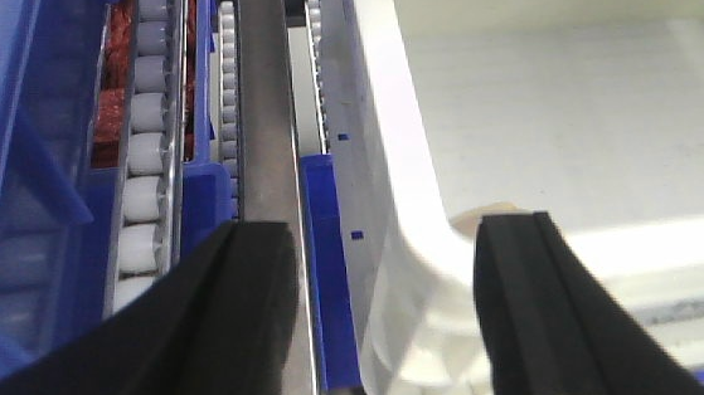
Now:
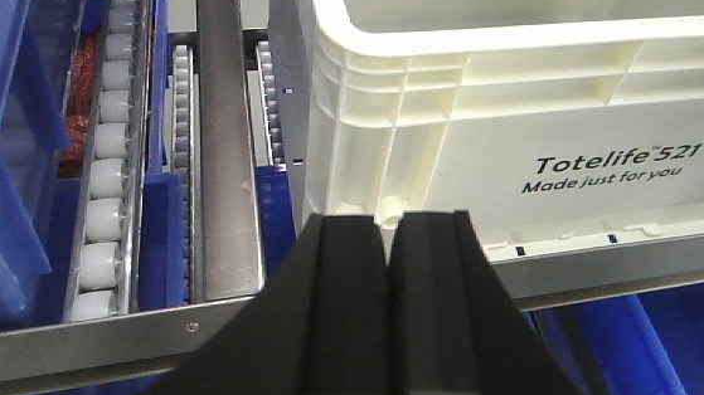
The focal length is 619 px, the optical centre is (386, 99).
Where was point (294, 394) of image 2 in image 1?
on the gripper
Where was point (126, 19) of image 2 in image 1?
[157, 35]
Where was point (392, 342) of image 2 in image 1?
on the gripper
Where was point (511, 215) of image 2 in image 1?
hidden
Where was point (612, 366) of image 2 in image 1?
hidden
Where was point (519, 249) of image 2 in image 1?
hidden
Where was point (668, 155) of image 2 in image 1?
out of view
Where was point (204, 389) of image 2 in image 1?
on the gripper
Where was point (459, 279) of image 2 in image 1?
on the gripper
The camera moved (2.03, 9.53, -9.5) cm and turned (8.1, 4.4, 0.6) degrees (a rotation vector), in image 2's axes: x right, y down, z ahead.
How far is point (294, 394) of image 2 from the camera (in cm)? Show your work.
Match in image 1: it moves with the camera, so can't triangulate
Estimated depth ~ 6.9 cm
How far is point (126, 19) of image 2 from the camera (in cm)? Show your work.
Match in image 1: (157, 35)
Lens distortion: small
Without the rotation = (157, 35) rotated by (-8.1, -4.4, -0.6) degrees = (102, 125)
Parallax in y = 125 - 19 = 106 px
Pixels from centre = 125 - 99 = 26 px
Depth = (focal length * move down - pixels from centre * move ahead) / parallax = (619 * 9.53 - 26 * (-9.5)) / 106 = (5899.07 - (-247)) / 106 = 6146.07 / 106 = 58.0 cm
